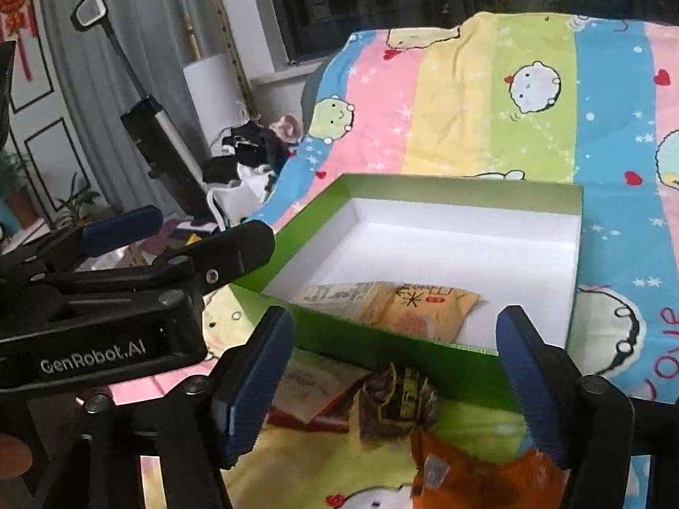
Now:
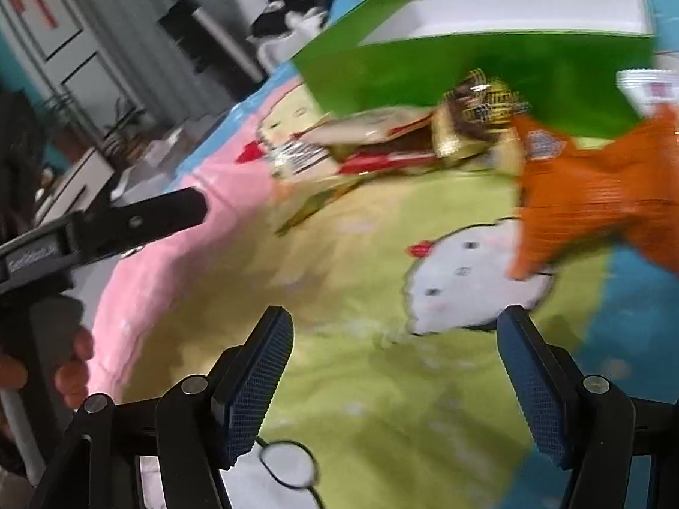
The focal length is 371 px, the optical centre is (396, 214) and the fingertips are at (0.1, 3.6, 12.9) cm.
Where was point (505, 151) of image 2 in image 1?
[408, 446]
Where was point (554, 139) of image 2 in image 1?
[444, 464]
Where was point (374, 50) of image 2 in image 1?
[300, 309]
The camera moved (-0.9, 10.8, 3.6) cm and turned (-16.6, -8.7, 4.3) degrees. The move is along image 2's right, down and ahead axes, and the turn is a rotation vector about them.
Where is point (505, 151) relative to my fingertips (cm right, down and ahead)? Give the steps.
Same point in image 1: (408, 446)
Lens distortion: too large to triangulate
Depth by eye ≈ 18.1 cm
Right of the camera ≈ 5.6 cm
Down from the camera ≈ -3.2 cm
Offset = (right, down, depth) - fingertips = (5.6, -3.2, 18.1) - (0.1, 3.6, 12.9) = (5.5, -6.8, 5.2) cm
Would closing now pinch that exact spot? no
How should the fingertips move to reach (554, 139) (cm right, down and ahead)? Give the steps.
Same point in image 1: (444, 464)
Lens distortion: too large to triangulate
Depth by eye ≈ 14.7 cm
Right of the camera ≈ 6.8 cm
Down from the camera ≈ -3.2 cm
Offset = (right, down, depth) - fingertips = (6.8, -3.2, 14.7) - (0.1, 3.6, 12.9) = (6.7, -6.8, 1.8) cm
Would closing now pinch that exact spot? no
